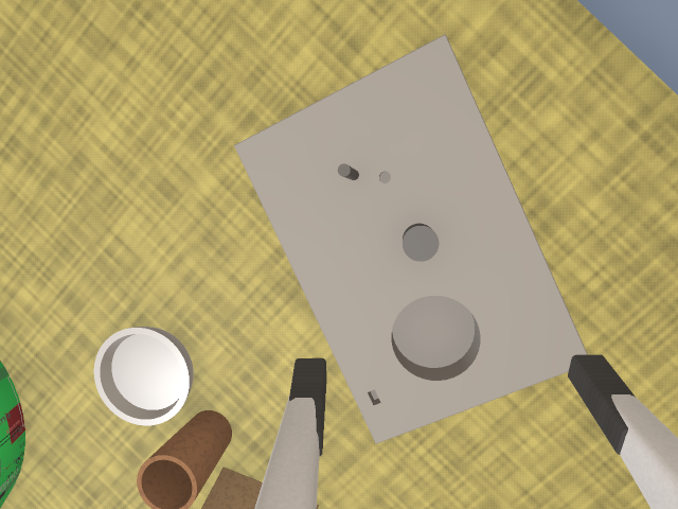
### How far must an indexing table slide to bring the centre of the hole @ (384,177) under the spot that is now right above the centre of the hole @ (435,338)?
8.5 cm

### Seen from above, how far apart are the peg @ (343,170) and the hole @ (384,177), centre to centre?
1.5 cm

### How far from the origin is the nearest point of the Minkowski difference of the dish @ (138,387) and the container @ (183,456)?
0.9 cm

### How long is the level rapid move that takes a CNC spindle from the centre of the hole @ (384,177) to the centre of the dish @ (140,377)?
20.6 cm

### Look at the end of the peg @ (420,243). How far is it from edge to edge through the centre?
1.6 cm

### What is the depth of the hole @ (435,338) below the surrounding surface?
1.8 cm

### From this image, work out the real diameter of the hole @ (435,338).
4.4 cm

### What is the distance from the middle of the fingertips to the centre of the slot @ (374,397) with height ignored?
6.2 cm

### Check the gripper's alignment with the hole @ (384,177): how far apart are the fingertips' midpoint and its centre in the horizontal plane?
6.0 cm

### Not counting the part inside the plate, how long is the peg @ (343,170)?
4.0 cm

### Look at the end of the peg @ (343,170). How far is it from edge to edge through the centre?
0.5 cm

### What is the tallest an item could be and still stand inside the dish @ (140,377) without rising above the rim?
1.0 cm

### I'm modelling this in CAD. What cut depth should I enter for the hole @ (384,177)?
0.4 cm

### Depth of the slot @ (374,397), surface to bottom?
0.7 cm

